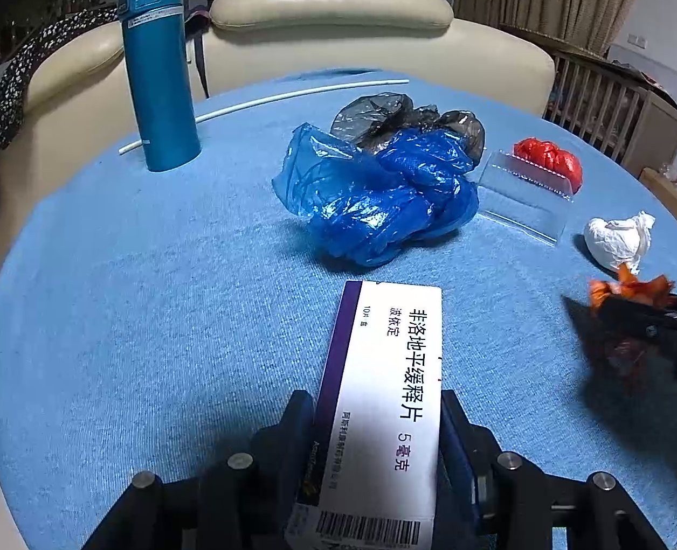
Between the orange bag @ 631,289 and the black bag @ 408,117, the nearer to the camera turns out to be the orange bag.
Looking at the blue table @ 154,349 and the white wad @ 619,235, the camera sits closer to the blue table.
Looking at the teal bottle @ 157,69 and the point at 572,275, the one further back is the teal bottle @ 157,69.
The distance of the point at 402,30 from the black bag @ 408,117 is about 550 mm.
In camera coordinates, the blue bag @ 382,203 has a depth of 164 mm.
